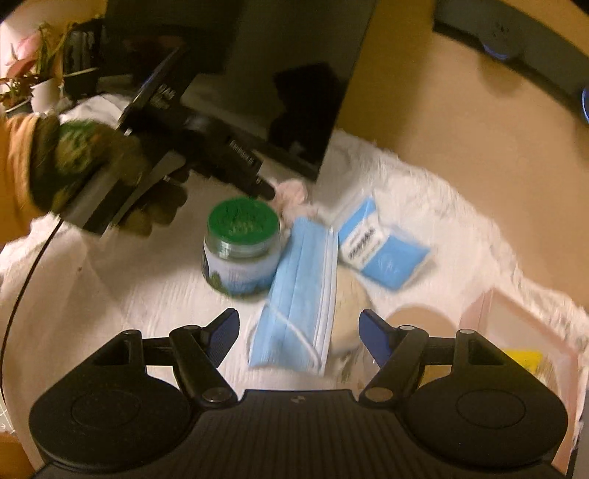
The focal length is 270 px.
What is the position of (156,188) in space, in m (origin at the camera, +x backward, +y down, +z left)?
(-0.225, -0.056, 0.131)

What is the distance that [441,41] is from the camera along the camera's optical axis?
24.9 cm

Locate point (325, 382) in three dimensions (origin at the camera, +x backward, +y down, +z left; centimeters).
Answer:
(-23.9, 12.5, -2.4)

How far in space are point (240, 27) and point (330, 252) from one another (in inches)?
11.90

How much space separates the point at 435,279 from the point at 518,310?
0.422 ft

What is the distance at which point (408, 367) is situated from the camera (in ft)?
0.220

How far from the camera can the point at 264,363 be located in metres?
0.208

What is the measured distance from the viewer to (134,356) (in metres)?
0.066

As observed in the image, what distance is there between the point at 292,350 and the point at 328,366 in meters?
0.058

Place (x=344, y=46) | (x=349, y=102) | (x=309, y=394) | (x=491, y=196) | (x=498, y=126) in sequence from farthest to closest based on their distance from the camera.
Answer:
(x=349, y=102), (x=491, y=196), (x=498, y=126), (x=344, y=46), (x=309, y=394)

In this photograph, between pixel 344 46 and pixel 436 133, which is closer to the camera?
pixel 344 46

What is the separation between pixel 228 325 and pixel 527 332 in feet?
1.227

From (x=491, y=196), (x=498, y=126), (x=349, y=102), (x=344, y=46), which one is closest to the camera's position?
(x=344, y=46)

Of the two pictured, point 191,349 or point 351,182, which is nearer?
point 191,349

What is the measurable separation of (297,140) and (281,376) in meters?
0.250

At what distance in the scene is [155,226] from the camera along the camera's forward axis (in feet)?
1.068

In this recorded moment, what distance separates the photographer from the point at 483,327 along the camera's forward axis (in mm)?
239

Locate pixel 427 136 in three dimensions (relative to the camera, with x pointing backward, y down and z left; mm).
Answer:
(-340, -160, -181)

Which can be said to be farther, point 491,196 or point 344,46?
point 491,196

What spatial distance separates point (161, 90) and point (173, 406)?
0.226 meters

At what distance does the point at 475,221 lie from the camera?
0.334m

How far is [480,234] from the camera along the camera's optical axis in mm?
332

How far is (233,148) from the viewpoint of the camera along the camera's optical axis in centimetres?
23.2
